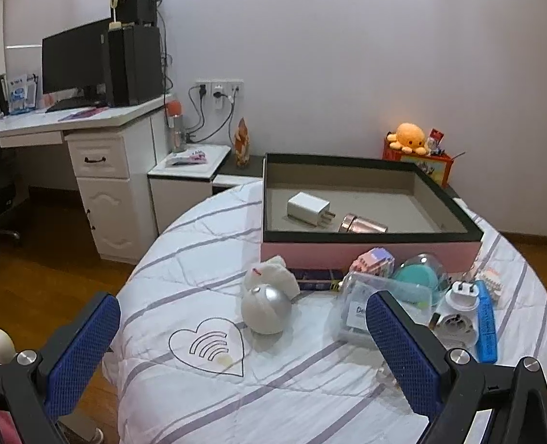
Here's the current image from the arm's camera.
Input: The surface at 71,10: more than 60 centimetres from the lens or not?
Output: Yes
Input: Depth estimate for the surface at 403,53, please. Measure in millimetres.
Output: 1196 millimetres
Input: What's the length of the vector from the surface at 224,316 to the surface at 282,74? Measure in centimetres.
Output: 132.2 centimetres
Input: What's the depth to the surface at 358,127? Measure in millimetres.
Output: 1419 millimetres
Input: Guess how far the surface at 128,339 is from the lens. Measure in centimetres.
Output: 23.6 centimetres
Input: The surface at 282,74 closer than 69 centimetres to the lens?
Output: No
